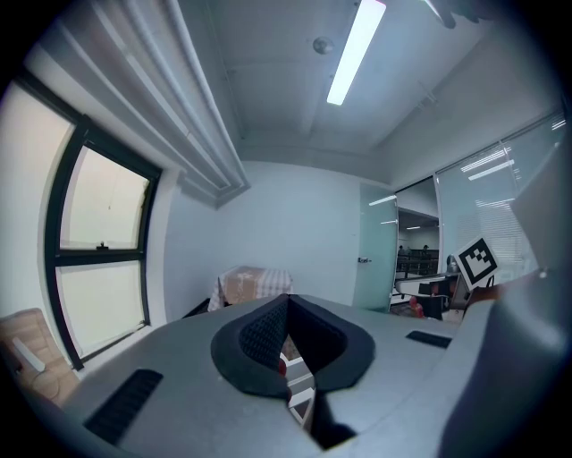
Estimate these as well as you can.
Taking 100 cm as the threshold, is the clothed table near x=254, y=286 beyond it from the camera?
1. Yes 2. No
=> 1
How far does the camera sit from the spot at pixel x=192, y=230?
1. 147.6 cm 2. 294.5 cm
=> 1
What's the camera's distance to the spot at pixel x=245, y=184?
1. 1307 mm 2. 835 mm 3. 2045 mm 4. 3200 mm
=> 3
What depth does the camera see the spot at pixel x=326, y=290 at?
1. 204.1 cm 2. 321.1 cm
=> 1
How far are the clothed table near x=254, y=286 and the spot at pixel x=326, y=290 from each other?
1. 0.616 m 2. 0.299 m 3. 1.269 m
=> 3
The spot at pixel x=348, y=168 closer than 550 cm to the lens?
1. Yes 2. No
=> 1
